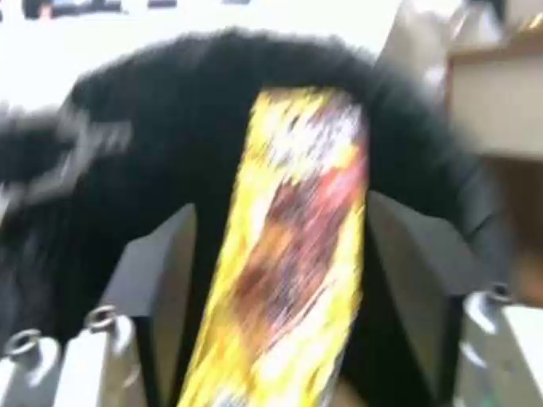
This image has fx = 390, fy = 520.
Distance of the spot at (x=326, y=308) relative to the spot at (x=258, y=301), in cm?
3 cm
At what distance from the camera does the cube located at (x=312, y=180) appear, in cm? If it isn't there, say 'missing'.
missing
Which of the spot at (x=64, y=64) and the spot at (x=354, y=132) is at the greater distance from the camera?
the spot at (x=64, y=64)
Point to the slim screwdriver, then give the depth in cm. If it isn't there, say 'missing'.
missing
